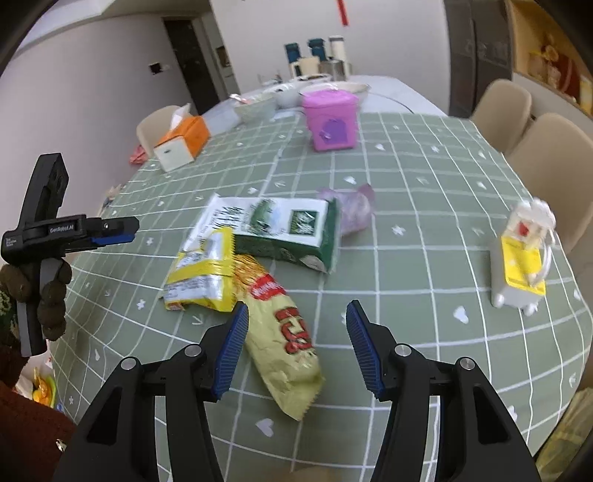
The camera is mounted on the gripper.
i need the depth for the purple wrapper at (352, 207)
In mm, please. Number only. 234
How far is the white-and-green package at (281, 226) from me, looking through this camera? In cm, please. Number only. 21.7
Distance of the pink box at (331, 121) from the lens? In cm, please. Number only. 30.1
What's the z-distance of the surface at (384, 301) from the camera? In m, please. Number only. 0.178
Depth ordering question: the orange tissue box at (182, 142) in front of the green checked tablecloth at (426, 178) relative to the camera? no
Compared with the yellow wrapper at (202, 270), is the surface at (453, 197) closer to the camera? no
